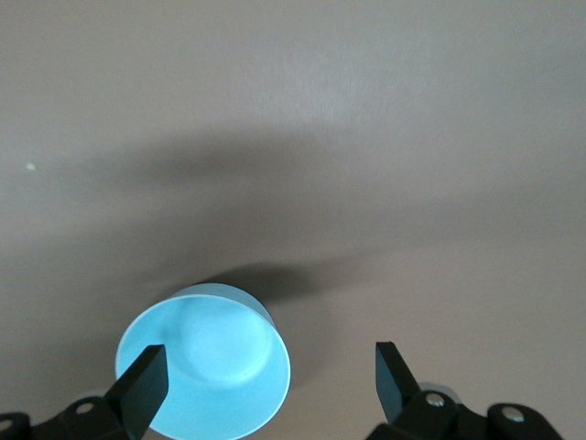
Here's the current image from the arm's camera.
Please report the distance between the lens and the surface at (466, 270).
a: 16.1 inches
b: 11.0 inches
b
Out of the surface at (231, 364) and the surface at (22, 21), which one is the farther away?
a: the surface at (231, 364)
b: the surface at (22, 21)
a
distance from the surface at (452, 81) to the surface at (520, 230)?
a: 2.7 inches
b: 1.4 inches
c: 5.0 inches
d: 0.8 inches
c
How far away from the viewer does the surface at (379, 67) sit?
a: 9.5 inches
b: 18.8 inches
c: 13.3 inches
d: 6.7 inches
a
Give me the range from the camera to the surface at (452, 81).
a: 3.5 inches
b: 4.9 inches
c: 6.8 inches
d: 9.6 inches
d
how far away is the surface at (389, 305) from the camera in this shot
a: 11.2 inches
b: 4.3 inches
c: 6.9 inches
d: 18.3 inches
a
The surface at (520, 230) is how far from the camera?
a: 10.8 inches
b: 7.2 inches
a
